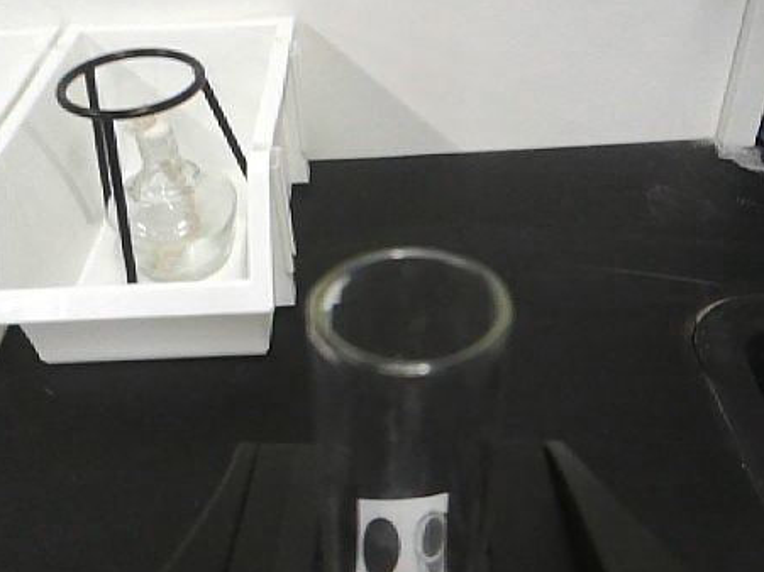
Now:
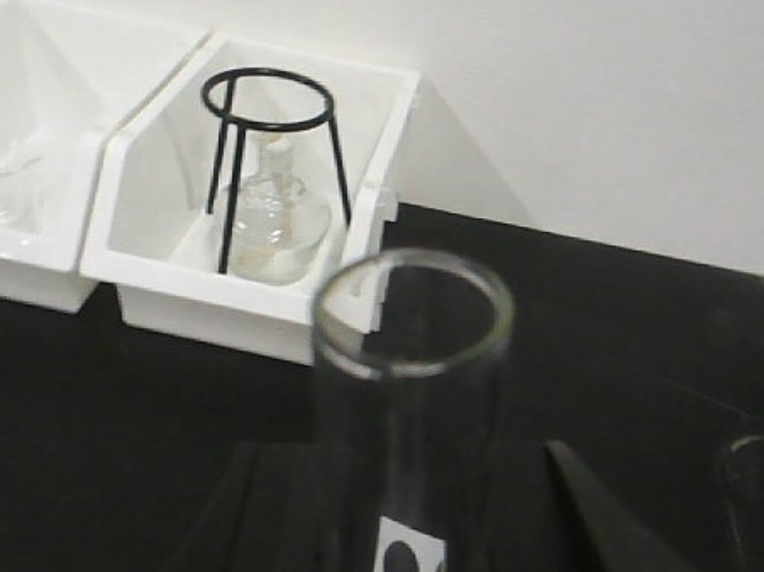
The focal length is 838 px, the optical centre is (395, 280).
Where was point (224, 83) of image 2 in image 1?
[81, 78]
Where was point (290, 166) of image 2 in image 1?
[176, 150]
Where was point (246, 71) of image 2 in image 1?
[102, 60]
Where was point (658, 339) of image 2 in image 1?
[602, 230]
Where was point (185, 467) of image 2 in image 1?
[143, 494]
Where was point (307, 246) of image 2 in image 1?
[219, 229]
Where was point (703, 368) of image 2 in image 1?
[654, 247]
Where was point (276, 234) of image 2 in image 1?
[183, 226]
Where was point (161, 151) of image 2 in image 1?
[33, 169]
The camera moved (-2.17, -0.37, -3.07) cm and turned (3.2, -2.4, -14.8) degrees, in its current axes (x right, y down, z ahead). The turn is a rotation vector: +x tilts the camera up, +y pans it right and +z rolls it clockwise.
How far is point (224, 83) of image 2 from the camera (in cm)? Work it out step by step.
Same point in image 1: (81, 78)
Lens distortion: small
Corrected for the turn = (81, 78) rotated by (-3.2, 2.4, 14.8) degrees = (178, 62)
Shift in x = 178 − 224 = -46 px
Pixels from centre = 178 − 395 = -217 px
Depth = (focal length × move right − pixels from centre × move ahead) ÷ shift = (838 × (-2.17) − (-217) × (-3.07)) ÷ (-46) = (-1818.46 − 666.19) ÷ (-46) = -2484.65 ÷ (-46) = 54.0 cm
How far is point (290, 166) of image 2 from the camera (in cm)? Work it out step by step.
Same point in image 1: (176, 150)
Lens distortion: small
Corrected for the turn = (176, 150) rotated by (-3.2, 2.4, 14.8) degrees = (248, 152)
Shift in x = 248 − 290 = -42 px
Pixels from centre = 248 − 395 = -147 px
Depth = (focal length × move right − pixels from centre × move ahead) ÷ shift = (838 × (-2.17) − (-147) × (-3.07)) ÷ (-42) = (-1818.46 − 451.29) ÷ (-42) = -2269.75 ÷ (-42) = 54.0 cm
